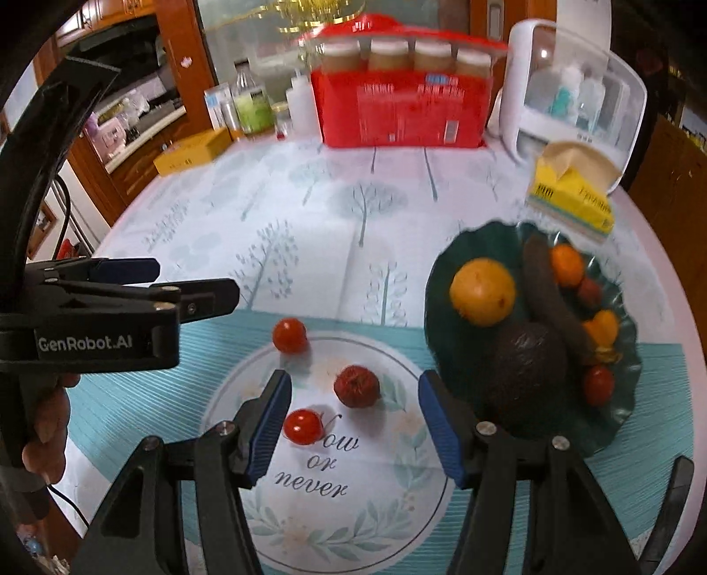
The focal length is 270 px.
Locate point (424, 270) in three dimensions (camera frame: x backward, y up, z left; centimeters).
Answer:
(-25.2, 3.3, -6.7)

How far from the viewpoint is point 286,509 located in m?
0.15

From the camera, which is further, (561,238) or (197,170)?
(197,170)

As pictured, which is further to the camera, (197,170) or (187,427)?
(197,170)

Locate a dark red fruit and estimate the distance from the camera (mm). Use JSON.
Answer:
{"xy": [356, 385], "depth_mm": 174}

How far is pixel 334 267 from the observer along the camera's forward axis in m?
0.26

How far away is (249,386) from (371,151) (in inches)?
15.33

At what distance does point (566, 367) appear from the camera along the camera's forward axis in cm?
13.6

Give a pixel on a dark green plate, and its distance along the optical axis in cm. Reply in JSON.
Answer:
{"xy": [446, 266], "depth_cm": 22.1}

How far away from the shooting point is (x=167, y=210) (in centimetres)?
37.2

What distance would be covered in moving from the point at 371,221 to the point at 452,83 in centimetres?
26.1

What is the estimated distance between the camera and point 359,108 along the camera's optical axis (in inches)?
12.88

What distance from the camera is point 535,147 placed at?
321mm

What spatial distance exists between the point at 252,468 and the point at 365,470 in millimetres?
126

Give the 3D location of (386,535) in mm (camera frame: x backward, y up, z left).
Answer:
(-135, -159, -22)

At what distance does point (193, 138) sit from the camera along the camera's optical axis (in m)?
0.46

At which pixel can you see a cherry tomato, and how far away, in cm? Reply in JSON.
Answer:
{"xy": [289, 335], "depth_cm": 20.1}

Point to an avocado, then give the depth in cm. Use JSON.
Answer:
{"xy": [526, 367], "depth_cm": 13.9}

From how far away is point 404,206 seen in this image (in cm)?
30.6

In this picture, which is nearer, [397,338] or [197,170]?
[397,338]

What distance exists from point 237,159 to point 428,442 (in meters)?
0.55
